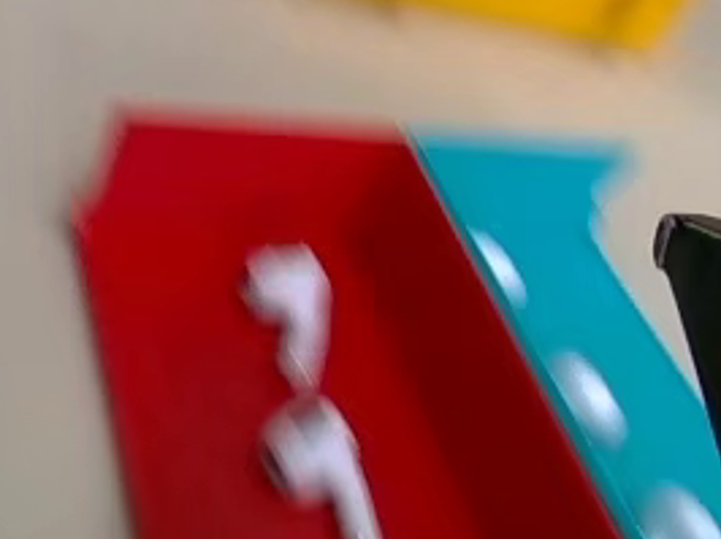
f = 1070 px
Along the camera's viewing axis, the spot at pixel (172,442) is 21.5 centimeters out.
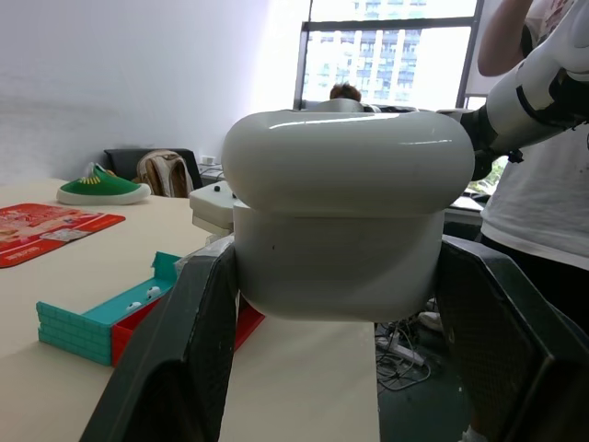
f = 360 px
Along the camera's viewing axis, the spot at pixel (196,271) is 7.9 centimeters out.
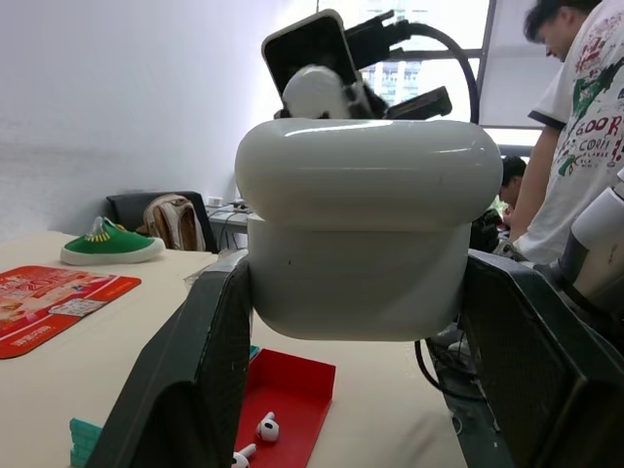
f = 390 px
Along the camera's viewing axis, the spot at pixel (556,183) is 86.8 centimeters out.
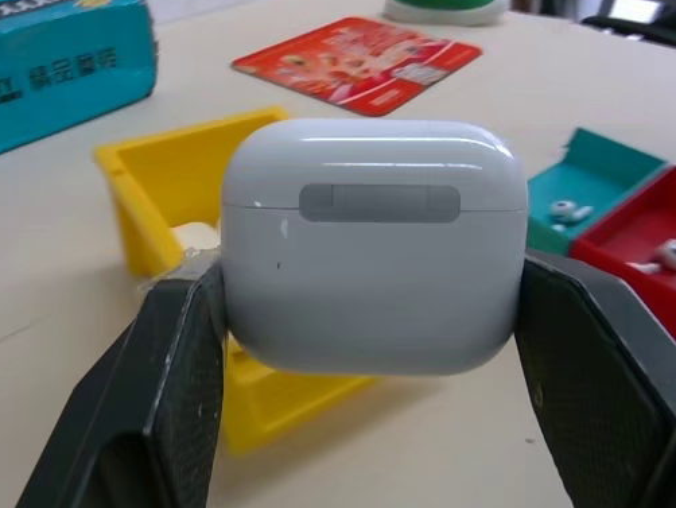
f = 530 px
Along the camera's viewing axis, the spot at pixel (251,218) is 8.8 centimeters out.
